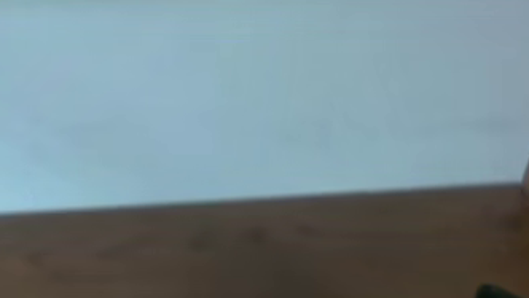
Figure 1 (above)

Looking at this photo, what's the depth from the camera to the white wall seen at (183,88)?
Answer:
0.727 m
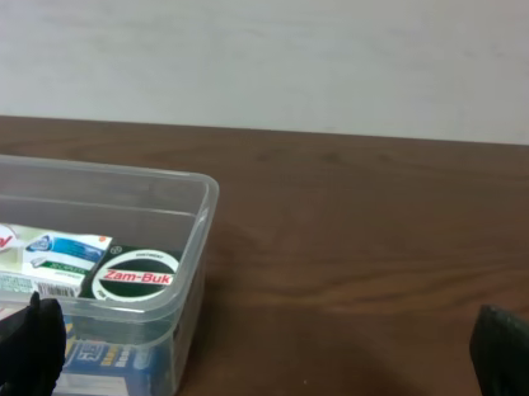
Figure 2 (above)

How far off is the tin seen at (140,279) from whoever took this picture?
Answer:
0.271 m
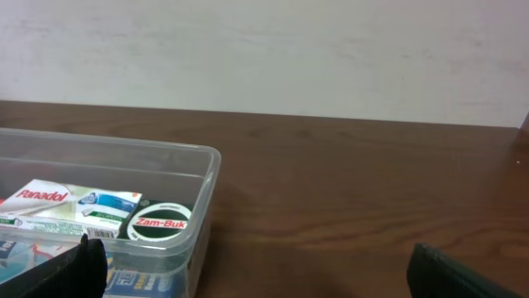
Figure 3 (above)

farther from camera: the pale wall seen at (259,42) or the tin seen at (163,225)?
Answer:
The pale wall
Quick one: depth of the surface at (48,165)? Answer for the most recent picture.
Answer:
0.317 m
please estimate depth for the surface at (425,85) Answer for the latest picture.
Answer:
0.593 m
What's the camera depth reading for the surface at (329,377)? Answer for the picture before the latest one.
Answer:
0.277 m
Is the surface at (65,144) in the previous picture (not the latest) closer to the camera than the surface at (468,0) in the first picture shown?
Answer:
Yes
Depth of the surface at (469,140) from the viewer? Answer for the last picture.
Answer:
0.575 m
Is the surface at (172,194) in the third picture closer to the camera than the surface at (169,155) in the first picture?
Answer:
Yes
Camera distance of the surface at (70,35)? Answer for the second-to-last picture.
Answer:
0.549 m
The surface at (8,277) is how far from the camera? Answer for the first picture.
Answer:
0.710 m
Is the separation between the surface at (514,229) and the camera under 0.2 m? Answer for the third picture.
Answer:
No
